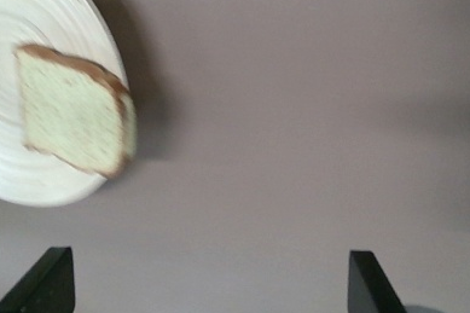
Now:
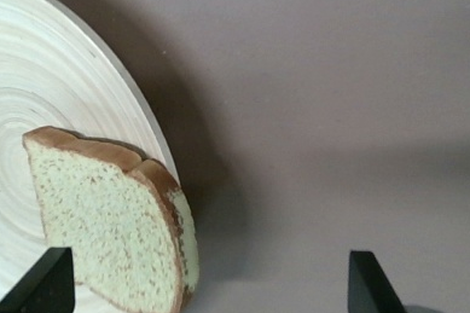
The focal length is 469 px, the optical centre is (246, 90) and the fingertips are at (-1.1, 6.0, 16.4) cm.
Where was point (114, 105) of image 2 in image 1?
[87, 35]
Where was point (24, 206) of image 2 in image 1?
[4, 97]
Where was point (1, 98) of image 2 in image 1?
out of view
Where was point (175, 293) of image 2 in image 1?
[120, 158]
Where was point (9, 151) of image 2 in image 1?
out of view
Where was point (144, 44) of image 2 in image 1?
out of view
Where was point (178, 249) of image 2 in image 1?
[125, 131]
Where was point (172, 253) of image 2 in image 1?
[121, 133]
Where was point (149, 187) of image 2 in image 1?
[110, 91]
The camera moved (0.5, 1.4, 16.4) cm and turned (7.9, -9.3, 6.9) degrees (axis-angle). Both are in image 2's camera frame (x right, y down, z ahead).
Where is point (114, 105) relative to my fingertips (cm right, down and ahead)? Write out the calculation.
Match in image 1: (87, 35)
Lens distortion: small
Without the rotation = (87, 35) rotated by (-7.9, 9.3, -6.9) degrees = (167, 115)
Disparity in x = 167 - 114 = 53 px
Pixels from centre = 167 - 246 = -79 px
Depth = (focal length × move right - pixels from centre × move ahead) / disparity = (469 × 0.5 - (-79) × 16.4) / 53 = (234.5 - (-1295.6)) / 53 = 1530.1 / 53 = 28.9 cm
Right of the camera = (x - centre x) × depth / focal length = (114 - 246) × 28.9 / 469 = -8.1 cm
Down from the camera = (y - centre y) × depth / focal length = (105 - 90) × 28.9 / 469 = 0.9 cm
Offset = (right, down, depth) - fingertips = (-8.1, 0.9, 28.9) - (-1.1, 6.0, 16.4) = (-7.0, -5.1, 12.5) cm
Between the fingers? no
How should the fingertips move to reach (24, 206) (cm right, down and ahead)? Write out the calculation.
Match in image 1: (4, 97)
Lens distortion: small
Without the rotation = (4, 97) rotated by (-7.9, 9.3, -6.9) degrees = (97, 183)
Disparity in x = 97 - 24 = 73 px
Pixels from centre = 97 - 246 = -149 px
Depth = (focal length × move right - pixels from centre × move ahead) / disparity = (469 × 0.5 - (-149) × 16.4) / 73 = (234.5 - (-2443.6)) / 73 = 2678.1 / 73 = 36.7 cm
Right of the camera = (x - centre x) × depth / focal length = (24 - 246) × 36.7 / 469 = -17.4 cm
Down from the camera = (y - centre y) × depth / focal length = (206 - 90) × 36.7 / 469 = 9.1 cm
Offset = (right, down, depth) - fingertips = (-17.4, 9.1, 36.7) - (-1.1, 6.0, 16.4) = (-16.3, 3.1, 20.3) cm
Between the fingers? no
